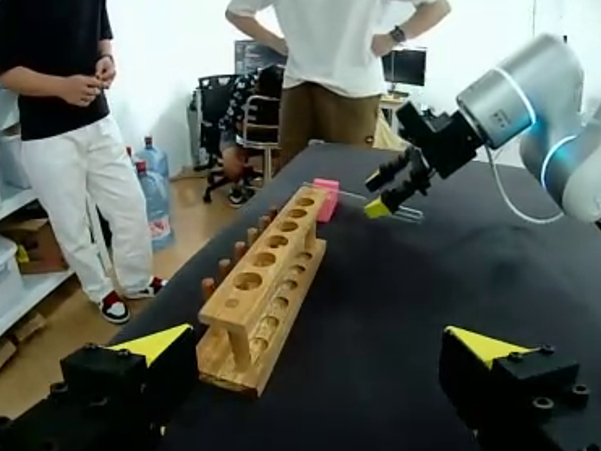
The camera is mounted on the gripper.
So which is further, the point at column 130, row 176 or the point at column 451, row 140?

The point at column 130, row 176

delta depth the point at column 157, row 120 vs the point at column 148, row 211 (metres)?

0.68m

Pick the farther one: the point at column 316, row 432 or the point at column 120, row 304.

The point at column 120, row 304

Estimate how far from the lens the point at column 141, row 111 is. (Unit: metres)

2.16m

